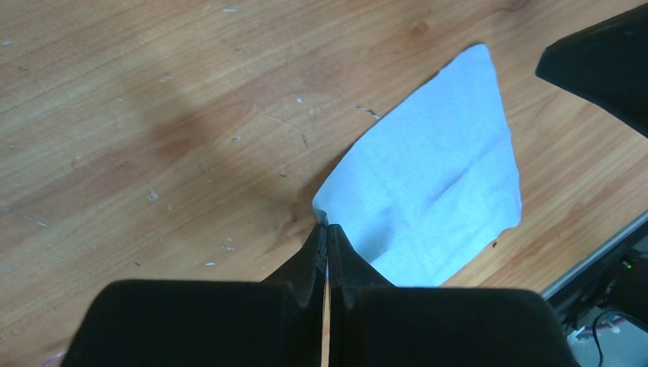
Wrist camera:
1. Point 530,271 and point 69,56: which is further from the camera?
Point 530,271.
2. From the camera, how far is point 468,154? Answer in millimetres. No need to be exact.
Around 189 mm.
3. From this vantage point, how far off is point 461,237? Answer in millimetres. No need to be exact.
Around 214 mm.
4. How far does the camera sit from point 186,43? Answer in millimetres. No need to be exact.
Around 112 mm.
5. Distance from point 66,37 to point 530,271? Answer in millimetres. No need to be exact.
Around 326 mm.
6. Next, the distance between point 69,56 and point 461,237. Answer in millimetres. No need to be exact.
Around 214 mm.
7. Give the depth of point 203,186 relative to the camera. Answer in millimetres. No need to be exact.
Around 133 mm.
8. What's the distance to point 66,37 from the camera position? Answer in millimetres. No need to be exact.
Around 99 mm.
